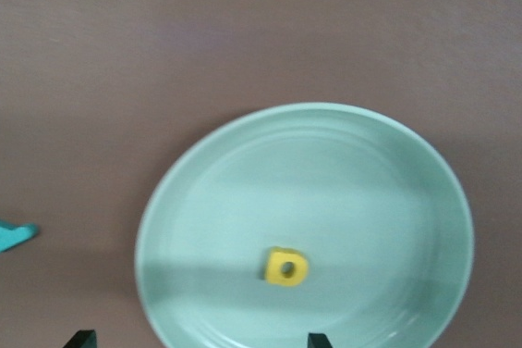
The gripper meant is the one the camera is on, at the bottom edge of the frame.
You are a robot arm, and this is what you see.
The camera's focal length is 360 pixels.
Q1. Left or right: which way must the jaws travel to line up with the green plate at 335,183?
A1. Hmm, right.

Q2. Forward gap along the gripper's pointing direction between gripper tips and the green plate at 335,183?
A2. Looks like 5.9 centimeters.

